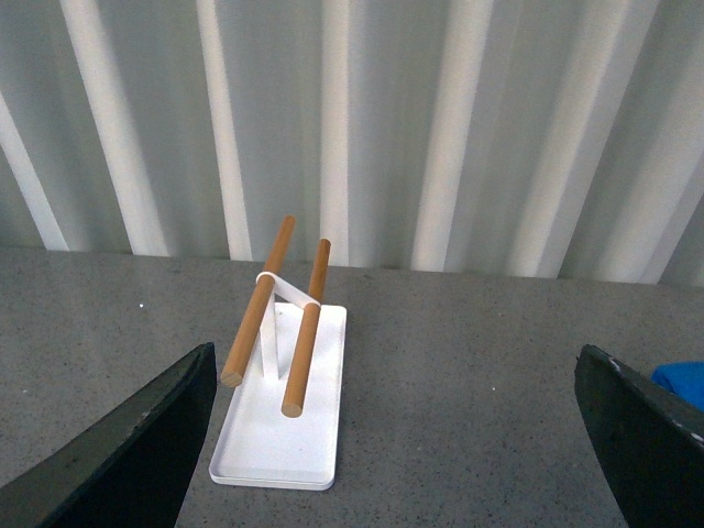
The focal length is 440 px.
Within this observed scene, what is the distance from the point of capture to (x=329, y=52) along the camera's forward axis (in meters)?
0.524

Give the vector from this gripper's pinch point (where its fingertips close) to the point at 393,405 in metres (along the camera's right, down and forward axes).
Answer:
(0.034, 0.119, 0.355)

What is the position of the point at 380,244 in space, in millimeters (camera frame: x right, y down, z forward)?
(44, -41, 695)

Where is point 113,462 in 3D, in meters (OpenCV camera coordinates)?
(-0.035, 0.028, 0.064)

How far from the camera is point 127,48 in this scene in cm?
53.0

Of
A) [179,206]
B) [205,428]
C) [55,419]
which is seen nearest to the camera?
[205,428]

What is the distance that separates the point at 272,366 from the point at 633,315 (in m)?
0.504

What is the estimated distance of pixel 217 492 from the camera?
36.9cm

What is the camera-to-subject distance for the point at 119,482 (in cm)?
6.5

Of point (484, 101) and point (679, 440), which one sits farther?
point (484, 101)

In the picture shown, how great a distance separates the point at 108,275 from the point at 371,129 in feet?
1.423

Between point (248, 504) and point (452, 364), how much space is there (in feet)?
0.873

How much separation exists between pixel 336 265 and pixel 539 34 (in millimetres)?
413

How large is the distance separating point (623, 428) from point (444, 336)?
47.9 centimetres

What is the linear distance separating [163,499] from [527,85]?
2.051ft

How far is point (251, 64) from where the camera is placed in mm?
539

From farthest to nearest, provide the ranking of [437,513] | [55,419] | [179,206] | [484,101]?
[179,206] > [484,101] > [55,419] > [437,513]

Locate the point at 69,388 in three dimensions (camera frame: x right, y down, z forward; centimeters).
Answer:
(-29.7, 12.4, 45.8)

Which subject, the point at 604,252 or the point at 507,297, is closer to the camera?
the point at 507,297

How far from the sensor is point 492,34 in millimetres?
504

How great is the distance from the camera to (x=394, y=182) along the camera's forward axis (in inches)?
25.47

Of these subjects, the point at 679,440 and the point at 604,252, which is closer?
the point at 679,440

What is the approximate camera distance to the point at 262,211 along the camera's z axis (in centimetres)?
65.4

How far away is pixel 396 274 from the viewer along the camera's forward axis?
0.679 metres

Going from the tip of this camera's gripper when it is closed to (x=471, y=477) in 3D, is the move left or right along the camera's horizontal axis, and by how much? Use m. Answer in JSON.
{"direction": "right", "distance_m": 0.098}

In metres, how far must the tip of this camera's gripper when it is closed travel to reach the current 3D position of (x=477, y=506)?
0.335

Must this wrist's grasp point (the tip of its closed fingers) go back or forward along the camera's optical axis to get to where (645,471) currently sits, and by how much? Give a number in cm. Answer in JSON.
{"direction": "back", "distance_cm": 2.3}
